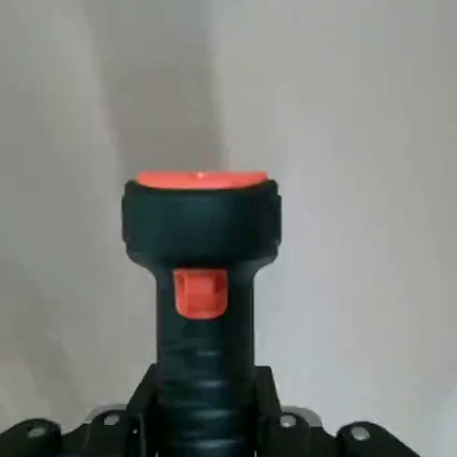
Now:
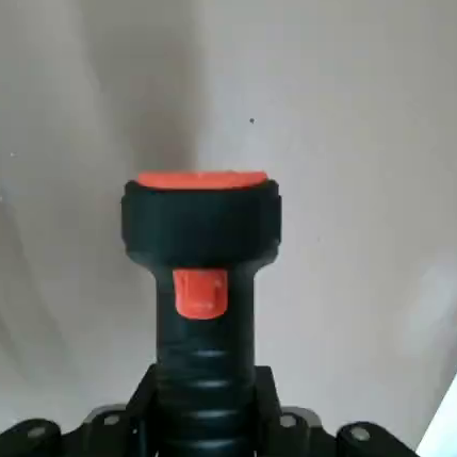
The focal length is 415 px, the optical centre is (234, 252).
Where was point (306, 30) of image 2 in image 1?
[326, 197]
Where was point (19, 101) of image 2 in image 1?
[76, 260]
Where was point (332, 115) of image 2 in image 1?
[354, 262]
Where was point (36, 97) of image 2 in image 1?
[90, 256]
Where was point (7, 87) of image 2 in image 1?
[67, 250]
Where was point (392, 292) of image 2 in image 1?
[423, 411]
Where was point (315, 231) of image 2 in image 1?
[343, 358]
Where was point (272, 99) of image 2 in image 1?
[297, 251]
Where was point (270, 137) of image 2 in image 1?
[296, 282]
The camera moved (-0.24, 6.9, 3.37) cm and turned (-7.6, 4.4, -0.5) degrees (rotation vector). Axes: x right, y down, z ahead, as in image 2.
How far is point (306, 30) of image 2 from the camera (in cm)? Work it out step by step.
Match in image 1: (326, 197)
Lens distortion: small
Corrected for the turn = (326, 197) rotated by (7.6, -4.4, 0.5) degrees = (296, 142)
Parallax in y = 142 - 30 = 112 px
Pixels from centre = 142 - 252 = -110 px
Depth = (focal length * move down - pixels from centre * move ahead) / parallax = (415 * 6.9 - (-110) * 3.37) / 112 = (2863.5 - (-370.7)) / 112 = 3234.2 / 112 = 28.9 cm
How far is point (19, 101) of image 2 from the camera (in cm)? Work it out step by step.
Match in image 1: (76, 260)
Lens distortion: small
Corrected for the turn = (76, 260) rotated by (7.6, -4.4, 0.5) degrees = (37, 202)
Parallax in y = 202 - 101 = 101 px
Pixels from centre = 202 - 252 = -50 px
Depth = (focal length * move down - pixels from centre * move ahead) / parallax = (415 * 6.9 - (-50) * 3.37) / 101 = (2863.5 - (-168.5)) / 101 = 3032 / 101 = 30.0 cm
